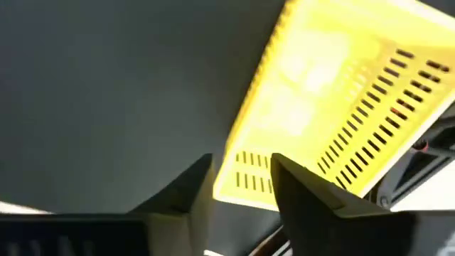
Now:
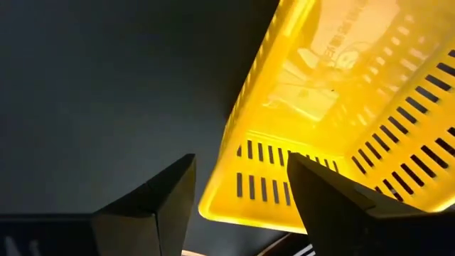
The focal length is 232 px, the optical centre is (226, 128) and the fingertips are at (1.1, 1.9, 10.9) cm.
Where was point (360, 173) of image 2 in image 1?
[322, 173]
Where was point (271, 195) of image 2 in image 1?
[260, 186]
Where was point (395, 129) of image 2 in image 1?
[346, 135]
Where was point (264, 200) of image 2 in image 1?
[254, 189]
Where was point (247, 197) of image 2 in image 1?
[243, 187]
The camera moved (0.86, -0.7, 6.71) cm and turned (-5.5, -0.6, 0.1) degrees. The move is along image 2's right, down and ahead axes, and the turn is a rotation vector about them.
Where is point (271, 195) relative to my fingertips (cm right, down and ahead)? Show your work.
Same point in image 1: (260, 186)
Lens distortion: small
With the camera's turn undone = (260, 186) rotated by (5.5, 0.6, -0.1) degrees = (262, 163)
Parallax in y = 163 - 195 = -32 px
Pixels from centre = 163 - 128 = 35 px
Depth = (focal length * move down - pixels from centre * move ahead) / parallax = (232 * (-0.7) - 35 * 6.71) / (-32) = (-162.4 - 234.85) / (-32) = -397.25 / (-32) = 12.4 cm
Right of the camera = (x - centre x) * depth / focal length = (271 - 226) * 12.4 / 232 = 2.4 cm
Down from the camera = (y - centre y) * depth / focal length = (195 - 128) * 12.4 / 232 = 3.6 cm
Offset = (right, down, depth) - fingertips = (2.4, 3.6, 12.4) - (1.1, 1.9, 10.9) = (1.3, 1.7, 1.5) cm
Between the fingers? no
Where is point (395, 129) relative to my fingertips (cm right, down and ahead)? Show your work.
Same point in image 1: (346, 135)
Lens distortion: small
With the camera's turn undone = (346, 135) rotated by (5.5, 0.6, -0.1) degrees = (349, 112)
Parallax in x = 349 - 395 = -46 px
Pixels from centre = 349 - 226 = 123 px
Depth = (focal length * move right - pixels from centre * move ahead) / parallax = (232 * 0.86 - 123 * 6.71) / (-46) = (199.52 - 825.33) / (-46) = -625.81 / (-46) = 13.6 cm
Right of the camera ≈ 10.1 cm
Down from the camera ≈ 0.0 cm
Offset = (right, down, depth) - fingertips = (10.1, 0.0, 13.6) - (1.1, 1.9, 10.9) = (9.0, -1.9, 2.7) cm
Between the fingers? no
